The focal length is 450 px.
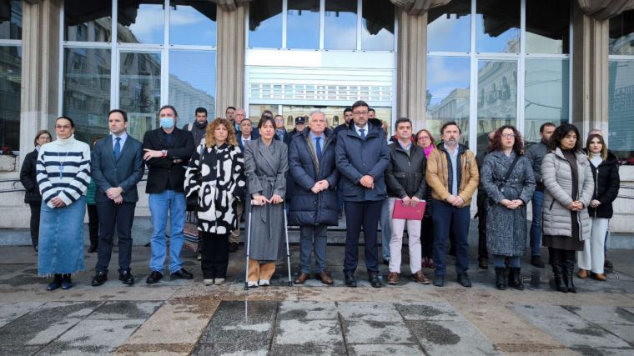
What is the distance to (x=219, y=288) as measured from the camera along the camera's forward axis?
514cm

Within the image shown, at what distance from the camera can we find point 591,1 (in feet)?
31.1

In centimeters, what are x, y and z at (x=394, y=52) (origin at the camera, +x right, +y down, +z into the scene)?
(178, -291, 1038)

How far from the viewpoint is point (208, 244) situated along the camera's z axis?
5395mm

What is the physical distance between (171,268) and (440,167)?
3576 millimetres

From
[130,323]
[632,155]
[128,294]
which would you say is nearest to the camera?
[130,323]

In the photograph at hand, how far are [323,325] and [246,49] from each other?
7.73 metres

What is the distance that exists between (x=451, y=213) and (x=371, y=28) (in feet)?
20.8

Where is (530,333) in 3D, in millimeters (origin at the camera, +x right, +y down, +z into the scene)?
(1785, 1306, 3768)

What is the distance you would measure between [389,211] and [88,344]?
3720mm

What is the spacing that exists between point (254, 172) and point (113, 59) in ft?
21.8

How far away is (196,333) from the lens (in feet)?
12.1

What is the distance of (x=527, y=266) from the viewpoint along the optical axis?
6.61 metres

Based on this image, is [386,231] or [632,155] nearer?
[386,231]

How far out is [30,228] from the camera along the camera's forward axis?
8.07 metres

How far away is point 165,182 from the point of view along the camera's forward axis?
5.45 metres

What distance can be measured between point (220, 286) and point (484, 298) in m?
2.96

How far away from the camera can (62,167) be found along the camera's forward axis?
518 centimetres

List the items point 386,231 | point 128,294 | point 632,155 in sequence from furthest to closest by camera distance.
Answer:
point 632,155
point 386,231
point 128,294

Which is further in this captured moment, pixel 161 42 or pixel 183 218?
pixel 161 42

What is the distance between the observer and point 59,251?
518 centimetres

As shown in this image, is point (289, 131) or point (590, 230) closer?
point (590, 230)

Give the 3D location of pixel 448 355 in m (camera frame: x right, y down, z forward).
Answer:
(0.96, 1.30, 3.29)
